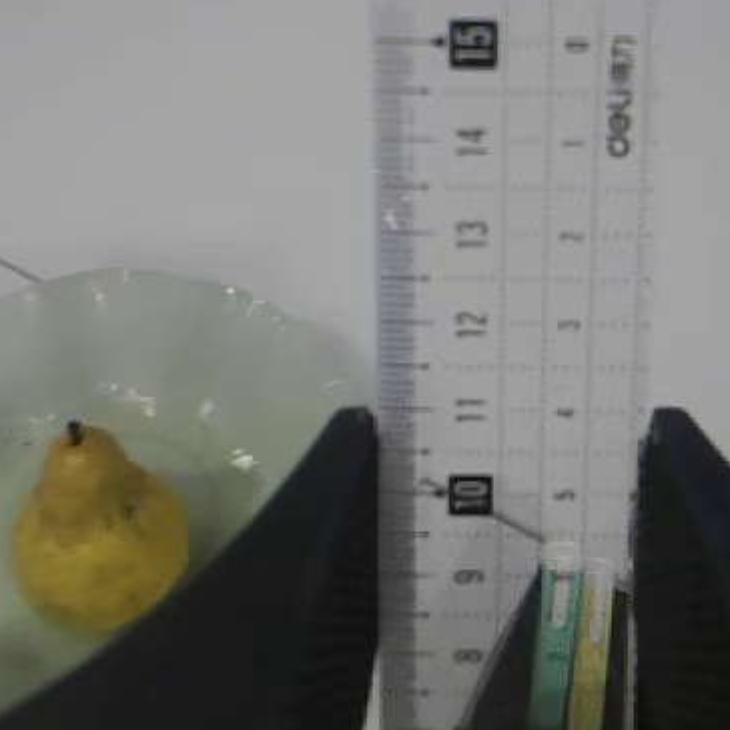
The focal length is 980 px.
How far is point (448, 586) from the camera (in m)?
0.121
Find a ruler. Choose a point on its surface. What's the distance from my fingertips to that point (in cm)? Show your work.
Where the fingertips would meet: at (503, 437), depth ~ 12.1 cm
Ruler: at (516, 103), depth ~ 11.0 cm
Forward = object depth - fingertip depth = 11.0 - 12.1 = -1.1 cm
Right of the fingertips ~ 0.2 cm
Down from the fingertips ~ -4.0 cm
Distance = sqrt(forward**2 + right**2 + down**2) = sqrt((-1.1)**2 + 0.2**2 + (-4.0)**2) = 4.2 cm
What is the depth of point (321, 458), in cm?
10.2
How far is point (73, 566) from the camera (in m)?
0.395
